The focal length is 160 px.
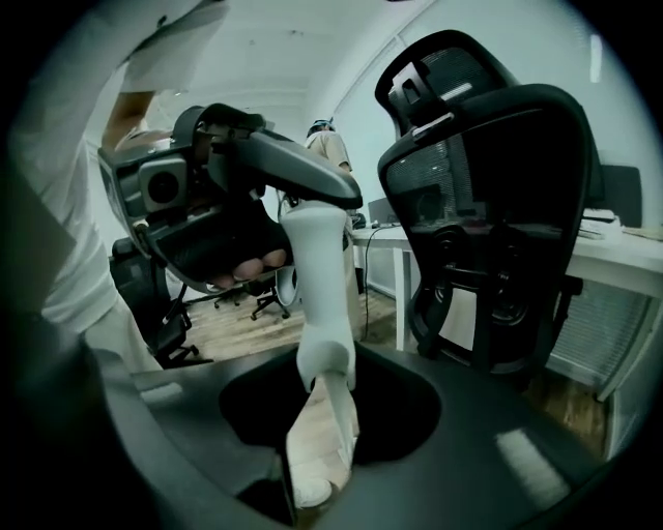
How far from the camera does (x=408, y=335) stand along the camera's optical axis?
687 millimetres

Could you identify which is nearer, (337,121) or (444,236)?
(444,236)

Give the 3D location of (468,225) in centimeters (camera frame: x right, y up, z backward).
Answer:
(32.7, 9.1, -29.6)

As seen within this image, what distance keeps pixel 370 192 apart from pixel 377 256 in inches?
26.56

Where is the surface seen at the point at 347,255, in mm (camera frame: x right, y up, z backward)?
(85, 42, -808)

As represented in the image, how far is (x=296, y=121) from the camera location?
90.72 inches

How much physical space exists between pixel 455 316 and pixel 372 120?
5.488ft

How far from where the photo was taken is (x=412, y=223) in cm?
44.0

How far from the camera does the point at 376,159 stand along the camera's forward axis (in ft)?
4.166

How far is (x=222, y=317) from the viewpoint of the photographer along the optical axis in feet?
5.687

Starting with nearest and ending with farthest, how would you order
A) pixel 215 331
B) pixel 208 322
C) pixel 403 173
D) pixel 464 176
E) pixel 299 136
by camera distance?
1. pixel 464 176
2. pixel 403 173
3. pixel 215 331
4. pixel 208 322
5. pixel 299 136

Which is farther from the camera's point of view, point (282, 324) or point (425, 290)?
point (282, 324)

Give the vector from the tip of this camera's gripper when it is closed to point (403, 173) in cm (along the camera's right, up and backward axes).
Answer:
(19.4, 28.6, -24.5)

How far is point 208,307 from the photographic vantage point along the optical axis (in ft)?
6.753

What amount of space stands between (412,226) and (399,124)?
0.966 ft

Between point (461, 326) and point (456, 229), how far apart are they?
248 millimetres

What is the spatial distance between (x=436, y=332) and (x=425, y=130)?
502 millimetres

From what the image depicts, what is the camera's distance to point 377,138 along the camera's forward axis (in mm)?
1164

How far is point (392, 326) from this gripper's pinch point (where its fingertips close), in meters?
1.167

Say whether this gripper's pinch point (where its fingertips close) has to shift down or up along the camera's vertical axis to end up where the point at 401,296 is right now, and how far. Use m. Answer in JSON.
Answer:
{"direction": "down", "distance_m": 0.094}

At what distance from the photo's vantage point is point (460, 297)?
313 millimetres

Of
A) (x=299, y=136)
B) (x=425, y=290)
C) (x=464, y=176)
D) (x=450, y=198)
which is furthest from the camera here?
(x=299, y=136)

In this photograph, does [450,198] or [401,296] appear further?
[401,296]

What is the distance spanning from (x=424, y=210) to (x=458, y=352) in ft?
1.312

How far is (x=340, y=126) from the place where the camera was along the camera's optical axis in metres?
1.565

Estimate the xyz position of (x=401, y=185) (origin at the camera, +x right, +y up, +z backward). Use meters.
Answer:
(0.195, 0.215, -0.387)

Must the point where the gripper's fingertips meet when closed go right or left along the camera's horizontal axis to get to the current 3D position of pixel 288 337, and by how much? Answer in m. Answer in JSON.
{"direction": "left", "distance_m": 0.356}
